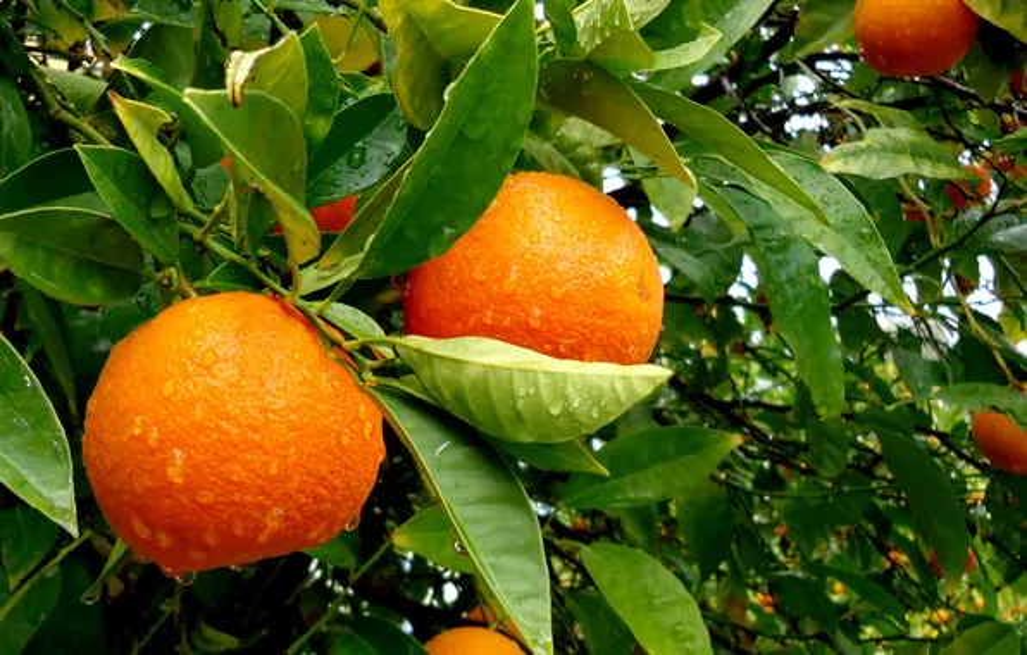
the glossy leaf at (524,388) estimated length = 0.061 m
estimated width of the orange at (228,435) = 0.074 m
